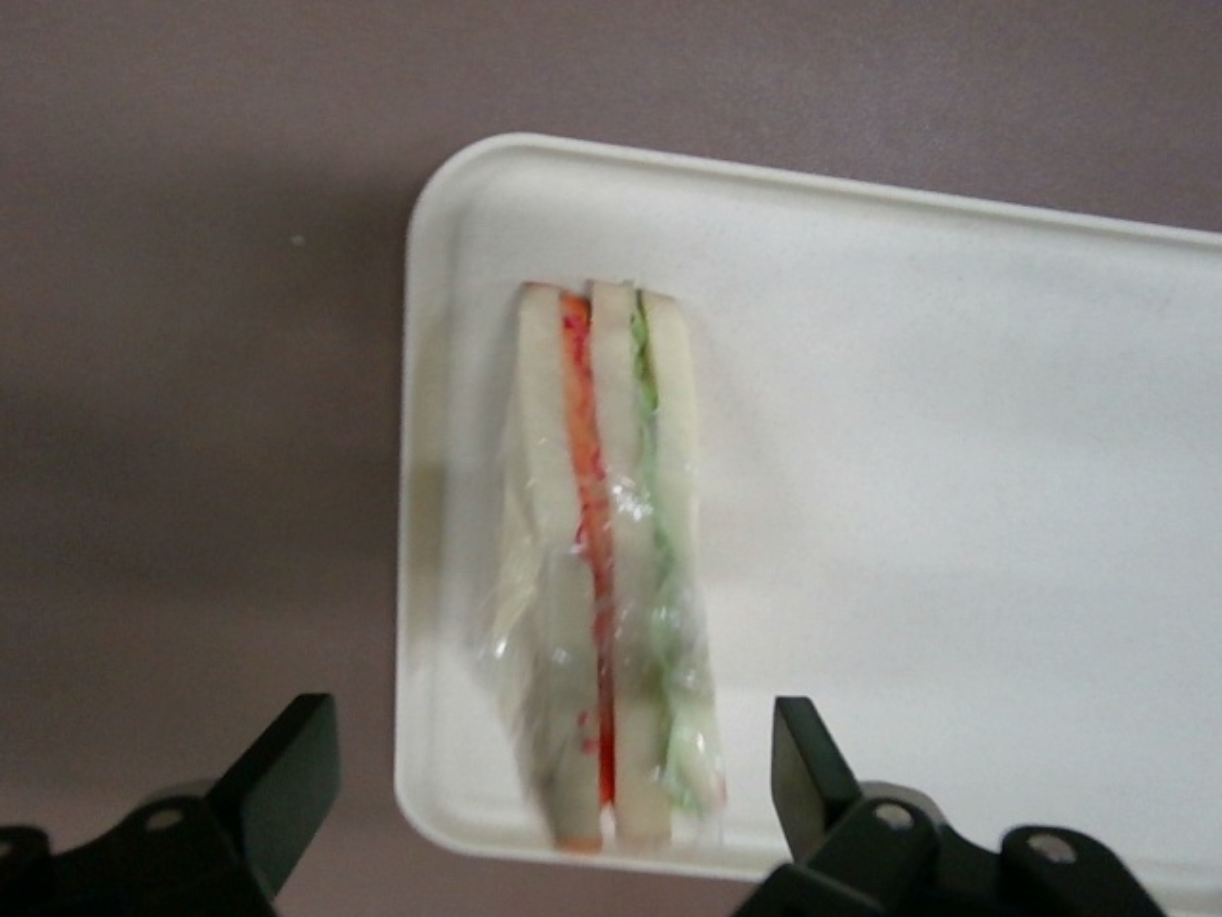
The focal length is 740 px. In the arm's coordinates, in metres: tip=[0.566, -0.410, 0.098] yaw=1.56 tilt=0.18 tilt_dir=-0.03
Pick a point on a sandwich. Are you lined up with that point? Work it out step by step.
Sandwich: at (611, 572)
Spot straight below the gripper: (569, 625)
Gap right in the picture ≈ 0.011 m
Gap up in the picture ≈ 0.010 m
Picture right, in the arm's axes = (cos(yaw), sin(yaw)) = (cos(1.56), sin(1.56)) = (0.011, 1.000)
Picture up, in the arm's axes = (-sin(yaw), cos(yaw)) = (-1.000, 0.011)
Move = gap right × picture right + gap up × picture up = 0.011 × (0.011, 1.000) + 0.010 × (-1.000, 0.011) = (-0.010, 0.011) m
New position = tip + move = (0.566, -0.410) + (-0.010, 0.011) = (0.556, -0.399) m
Length of the move = √((-0.010)² + 0.011²) = 0.015 m
Lined up (within 0.02 m)? 0.015 < 0.02, so yes
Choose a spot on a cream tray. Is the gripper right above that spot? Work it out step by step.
Cream tray: at (917, 478)
Spot straight below the gripper: (569, 625)
Gap right in the picture ≈ 0.114 m
Gap up in the picture ≈ 0.017 m
Picture right, in the arm's axes = (cos(yaw), sin(yaw)) = (cos(1.56), sin(1.56)) = (0.011, 1.000)
Picture up, in the arm's axes = (-sin(yaw), cos(yaw)) = (-1.000, 0.011)
Move = gap right × picture right + gap up × picture up = 0.114 × (0.011, 1.000) + 0.017 × (-1.000, 0.011) = (-0.016, 0.114) m
New position = tip + move = (0.566, -0.410) + (-0.016, 0.114) = (0.550, -0.296) m
Length of the move = √((-0.016)² + 0.114²) = 0.115 m
Lined up (within 0.02 m)? 0.115 ≥ 0.02, so no
